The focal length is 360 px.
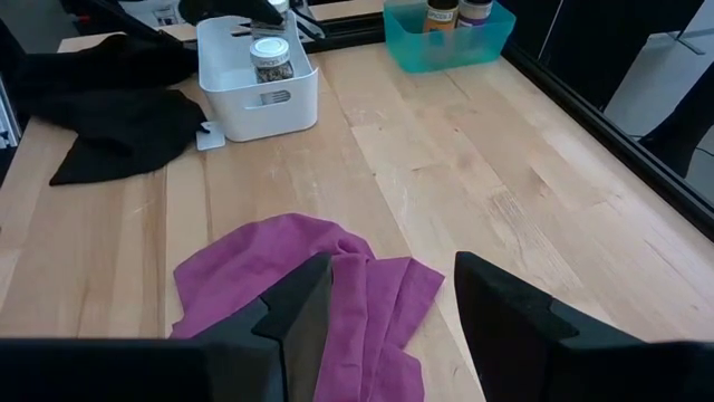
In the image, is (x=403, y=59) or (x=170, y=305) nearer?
(x=170, y=305)

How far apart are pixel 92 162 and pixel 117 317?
8.74 inches

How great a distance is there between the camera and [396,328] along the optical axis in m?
0.29

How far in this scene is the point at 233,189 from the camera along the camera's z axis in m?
0.42

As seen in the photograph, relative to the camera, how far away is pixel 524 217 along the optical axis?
0.39m

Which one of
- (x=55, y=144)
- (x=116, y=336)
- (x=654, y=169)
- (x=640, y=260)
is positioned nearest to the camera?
(x=116, y=336)

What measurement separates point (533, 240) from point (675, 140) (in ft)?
5.27

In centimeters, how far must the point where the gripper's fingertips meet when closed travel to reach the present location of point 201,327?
22.9

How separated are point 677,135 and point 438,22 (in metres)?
1.50

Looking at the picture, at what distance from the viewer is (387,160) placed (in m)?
0.45

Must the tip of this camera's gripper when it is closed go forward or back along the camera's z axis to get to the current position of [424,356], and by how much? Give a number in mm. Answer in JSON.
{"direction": "forward", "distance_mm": 189}

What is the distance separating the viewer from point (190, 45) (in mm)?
565

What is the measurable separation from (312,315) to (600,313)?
0.34 m

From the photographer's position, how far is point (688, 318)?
31.8 cm

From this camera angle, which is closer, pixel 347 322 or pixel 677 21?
pixel 347 322

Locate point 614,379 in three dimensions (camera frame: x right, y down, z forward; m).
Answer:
(0.033, 0.023, 0.047)

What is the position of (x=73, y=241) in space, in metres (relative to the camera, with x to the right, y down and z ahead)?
(-0.298, 0.040, 0.370)

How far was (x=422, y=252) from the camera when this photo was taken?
0.36 m

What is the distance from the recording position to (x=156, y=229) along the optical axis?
1.248ft

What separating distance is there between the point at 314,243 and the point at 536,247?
0.735 ft

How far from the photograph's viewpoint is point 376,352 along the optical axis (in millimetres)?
272

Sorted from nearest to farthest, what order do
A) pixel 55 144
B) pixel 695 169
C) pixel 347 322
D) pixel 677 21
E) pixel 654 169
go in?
1. pixel 347 322
2. pixel 654 169
3. pixel 55 144
4. pixel 695 169
5. pixel 677 21

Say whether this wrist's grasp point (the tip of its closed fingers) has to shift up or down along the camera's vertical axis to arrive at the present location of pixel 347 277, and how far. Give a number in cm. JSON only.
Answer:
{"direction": "down", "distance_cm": 4.4}

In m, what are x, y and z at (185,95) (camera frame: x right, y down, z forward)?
(-0.261, -0.161, 0.535)

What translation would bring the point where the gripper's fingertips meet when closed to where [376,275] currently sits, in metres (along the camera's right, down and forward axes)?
(0.003, 0.044, 0.205)

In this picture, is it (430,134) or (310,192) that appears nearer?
(310,192)

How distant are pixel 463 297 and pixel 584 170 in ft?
1.39
